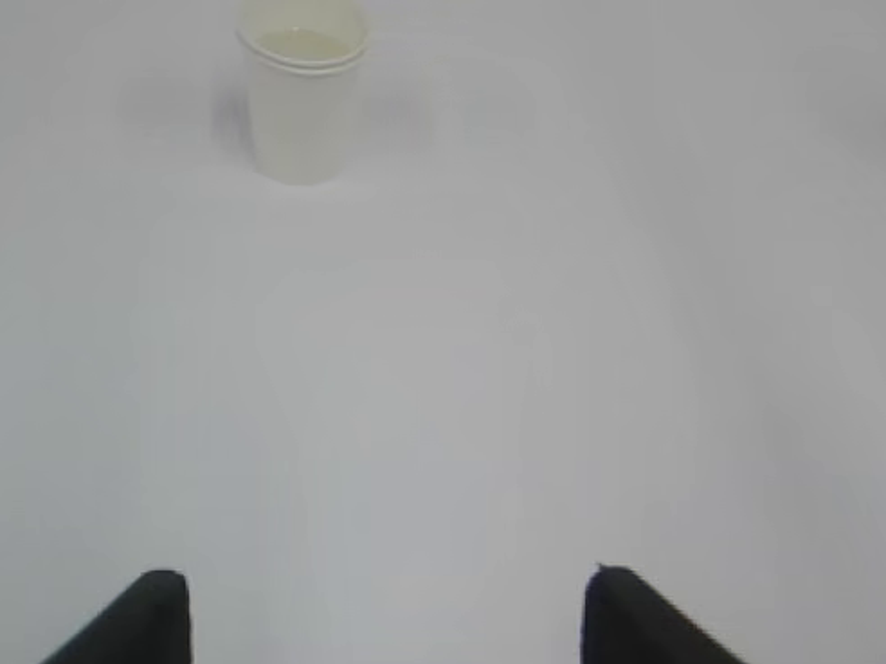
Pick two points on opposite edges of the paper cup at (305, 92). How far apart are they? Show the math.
Physical size ≈ 5.6 cm
Endpoints: (247, 92), (352, 92)
Apparent size = 352 - 247 = 105 px
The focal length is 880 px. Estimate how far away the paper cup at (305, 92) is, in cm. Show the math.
Depth = focal length · physical size / apparent size = 880 · 5.6 / 105 = 46.9 cm
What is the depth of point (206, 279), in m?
0.472
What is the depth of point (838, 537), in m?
0.417
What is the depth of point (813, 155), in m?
0.593
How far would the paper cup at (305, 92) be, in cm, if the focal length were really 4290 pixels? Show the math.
Depth = focal length · physical size / apparent size = 4290 · 5.6 / 105 = 228.8 cm
